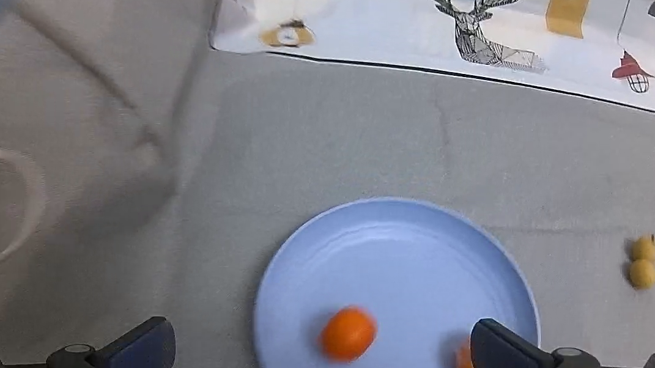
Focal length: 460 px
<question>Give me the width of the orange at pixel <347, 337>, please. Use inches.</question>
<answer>That'd be about 1.2 in.</answer>
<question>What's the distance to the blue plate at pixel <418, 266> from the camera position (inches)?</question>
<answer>The depth is 13.1 in.</answer>
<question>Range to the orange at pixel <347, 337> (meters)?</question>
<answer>0.275 m or so.</answer>
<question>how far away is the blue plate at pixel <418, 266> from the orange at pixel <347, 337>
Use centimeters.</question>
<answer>It's about 8.8 cm.</answer>
